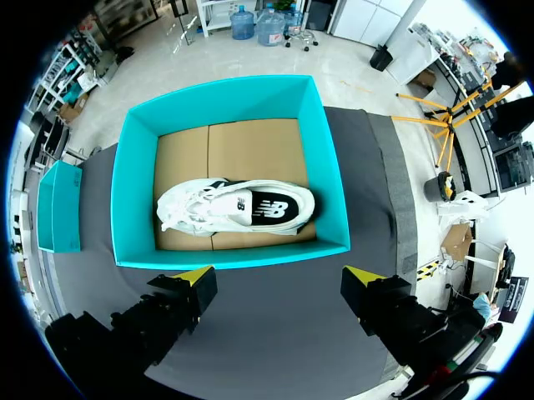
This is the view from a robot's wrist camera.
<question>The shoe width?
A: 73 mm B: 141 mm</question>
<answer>A: 73 mm</answer>
